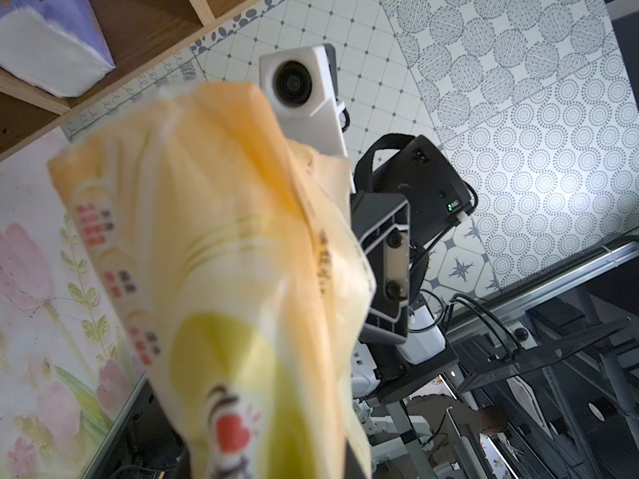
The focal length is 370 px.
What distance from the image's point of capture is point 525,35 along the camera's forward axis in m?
0.689

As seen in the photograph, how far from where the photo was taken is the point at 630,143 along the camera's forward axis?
0.759 meters

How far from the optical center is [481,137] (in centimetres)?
72.6

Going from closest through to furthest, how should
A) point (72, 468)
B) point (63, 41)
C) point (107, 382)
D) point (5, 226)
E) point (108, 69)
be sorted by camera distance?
point (63, 41)
point (108, 69)
point (72, 468)
point (5, 226)
point (107, 382)

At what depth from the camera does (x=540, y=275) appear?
31.82 inches

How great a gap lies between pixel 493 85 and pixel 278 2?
419 mm

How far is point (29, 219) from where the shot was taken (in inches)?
16.71

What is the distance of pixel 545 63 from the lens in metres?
0.705

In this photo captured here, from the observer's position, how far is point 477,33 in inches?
26.80

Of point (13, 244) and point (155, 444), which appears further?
point (13, 244)

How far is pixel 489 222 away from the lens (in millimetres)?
770

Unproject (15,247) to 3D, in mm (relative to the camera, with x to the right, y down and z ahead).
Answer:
(-359, 10, 387)

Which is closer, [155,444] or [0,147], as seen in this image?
[155,444]

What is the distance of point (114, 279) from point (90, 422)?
1.479 feet

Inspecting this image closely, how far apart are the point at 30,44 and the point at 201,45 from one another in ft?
1.555

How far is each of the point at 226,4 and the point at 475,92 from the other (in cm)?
55.2

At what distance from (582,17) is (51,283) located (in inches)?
36.88

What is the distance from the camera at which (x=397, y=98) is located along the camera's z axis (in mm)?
694

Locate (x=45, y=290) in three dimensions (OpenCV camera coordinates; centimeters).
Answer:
(-33.2, 5.8, 40.6)

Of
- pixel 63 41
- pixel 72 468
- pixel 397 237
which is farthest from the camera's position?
pixel 72 468

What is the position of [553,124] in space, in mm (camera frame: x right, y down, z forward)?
(426, -202, 734)

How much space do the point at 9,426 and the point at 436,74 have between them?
76.7 centimetres
